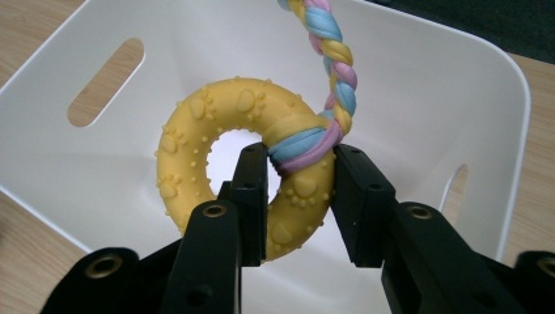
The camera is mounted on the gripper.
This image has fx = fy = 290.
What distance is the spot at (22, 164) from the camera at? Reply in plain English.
The camera is 17.2 cm from the spot at (22, 164).

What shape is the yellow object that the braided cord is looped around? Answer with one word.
Ring

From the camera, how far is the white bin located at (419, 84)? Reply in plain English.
Somewhere near 19.2 cm.

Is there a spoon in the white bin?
No, there is no spoon in the white bin.

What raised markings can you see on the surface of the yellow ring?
The yellow ring has raised paw prints and small bumps on it.

